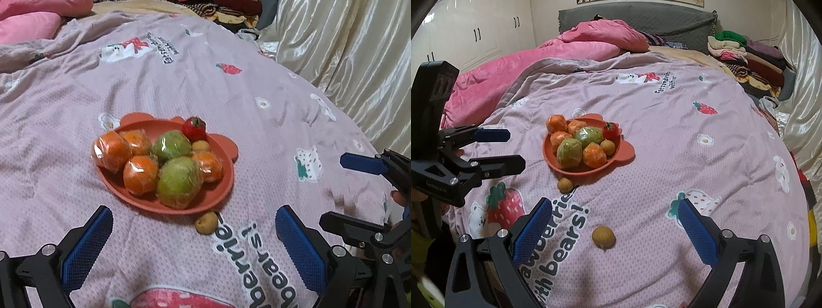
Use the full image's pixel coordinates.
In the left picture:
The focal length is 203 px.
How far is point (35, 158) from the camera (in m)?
0.19
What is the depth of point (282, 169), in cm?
25.3
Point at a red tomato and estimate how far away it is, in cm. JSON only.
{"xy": [194, 128], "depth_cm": 23.5}
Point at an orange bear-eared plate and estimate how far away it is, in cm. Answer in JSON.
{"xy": [219, 196], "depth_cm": 19.6}
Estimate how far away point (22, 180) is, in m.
0.17
